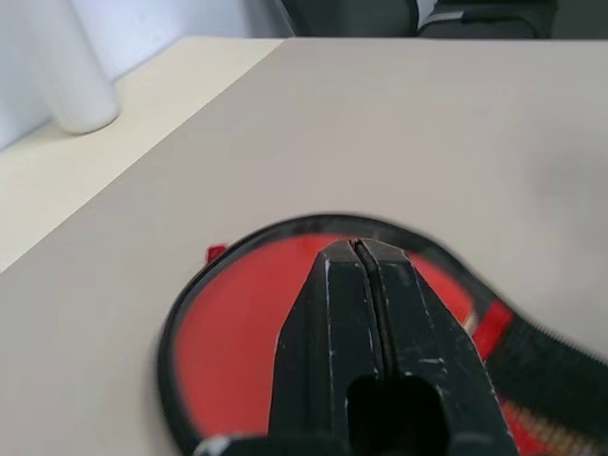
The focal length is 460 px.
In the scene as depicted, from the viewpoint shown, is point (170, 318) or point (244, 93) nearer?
point (170, 318)

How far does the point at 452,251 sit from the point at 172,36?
27.43 inches

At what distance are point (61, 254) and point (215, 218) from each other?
0.440 ft

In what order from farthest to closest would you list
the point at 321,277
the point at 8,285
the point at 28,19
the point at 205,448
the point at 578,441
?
1. the point at 28,19
2. the point at 8,285
3. the point at 578,441
4. the point at 321,277
5. the point at 205,448

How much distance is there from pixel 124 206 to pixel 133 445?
0.238m

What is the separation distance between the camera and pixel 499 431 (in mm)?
59

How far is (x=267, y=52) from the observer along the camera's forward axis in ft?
2.145

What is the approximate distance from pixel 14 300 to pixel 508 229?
364 mm

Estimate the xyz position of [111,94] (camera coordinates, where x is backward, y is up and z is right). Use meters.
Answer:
(-0.593, 0.174, -0.250)

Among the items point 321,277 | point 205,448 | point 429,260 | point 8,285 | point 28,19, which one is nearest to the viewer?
point 205,448

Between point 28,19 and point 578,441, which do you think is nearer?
point 578,441

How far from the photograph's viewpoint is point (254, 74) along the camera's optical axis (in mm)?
598

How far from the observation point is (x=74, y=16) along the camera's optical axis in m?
0.539

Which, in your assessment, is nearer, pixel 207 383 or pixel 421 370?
pixel 421 370

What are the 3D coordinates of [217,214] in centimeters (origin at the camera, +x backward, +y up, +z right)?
(-37.7, 1.1, -7.1)

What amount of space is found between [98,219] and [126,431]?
226 mm

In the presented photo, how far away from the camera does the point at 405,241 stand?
0.287 metres

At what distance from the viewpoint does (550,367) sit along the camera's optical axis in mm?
216

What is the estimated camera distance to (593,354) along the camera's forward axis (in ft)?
0.714

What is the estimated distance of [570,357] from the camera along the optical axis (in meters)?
0.219

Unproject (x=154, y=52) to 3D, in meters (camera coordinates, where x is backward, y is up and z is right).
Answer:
(-0.767, 0.297, -0.253)

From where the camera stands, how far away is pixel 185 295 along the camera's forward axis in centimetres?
29.0

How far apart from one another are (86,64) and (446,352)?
0.621 metres
